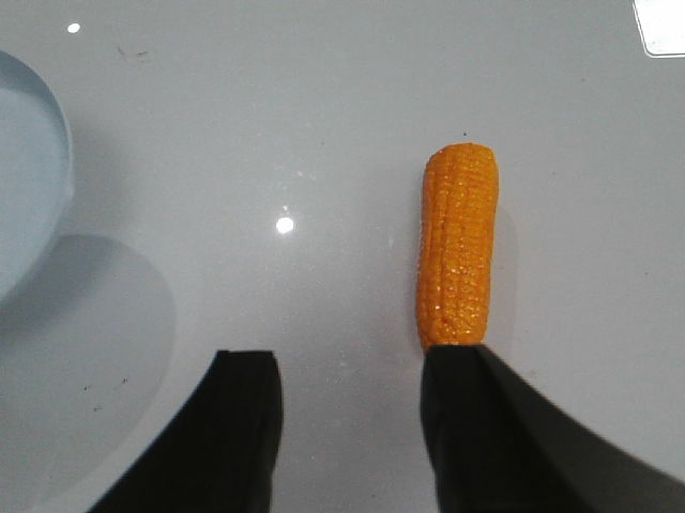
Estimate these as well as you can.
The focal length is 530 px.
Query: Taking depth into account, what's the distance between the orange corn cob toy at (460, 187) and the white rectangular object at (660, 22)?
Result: about 9.3 in
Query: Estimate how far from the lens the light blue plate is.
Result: about 11.8 in
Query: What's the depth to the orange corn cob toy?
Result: about 11.5 in
